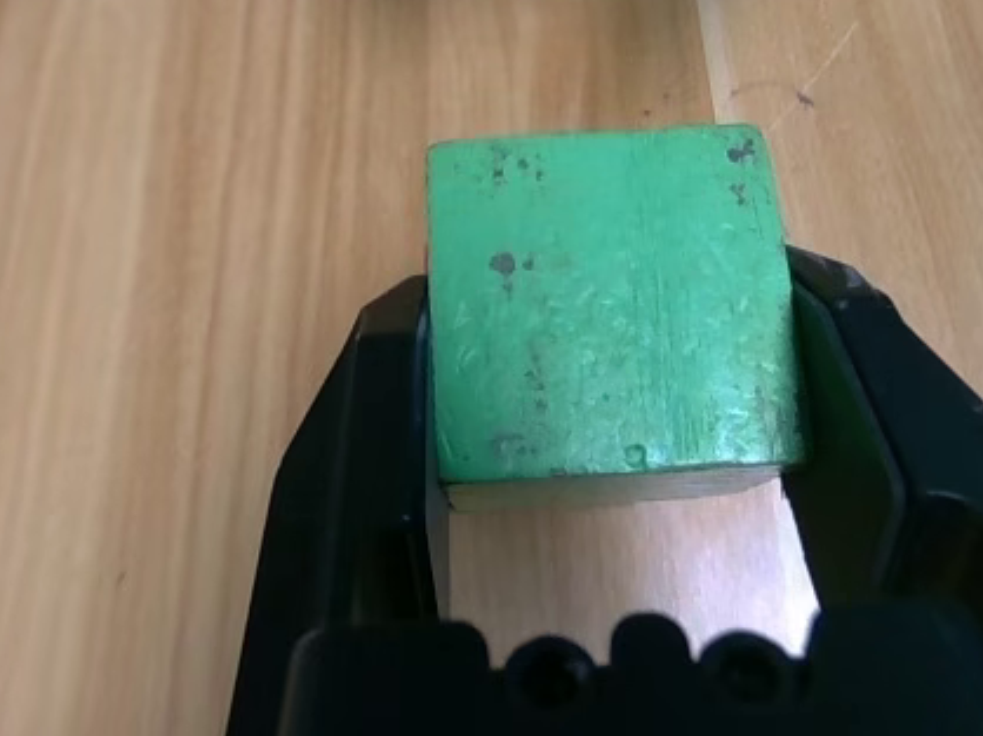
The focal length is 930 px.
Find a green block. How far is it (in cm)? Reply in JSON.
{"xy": [607, 269], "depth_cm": 10.6}
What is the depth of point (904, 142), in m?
0.252
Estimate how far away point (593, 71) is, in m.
0.270
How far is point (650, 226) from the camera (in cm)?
10.8
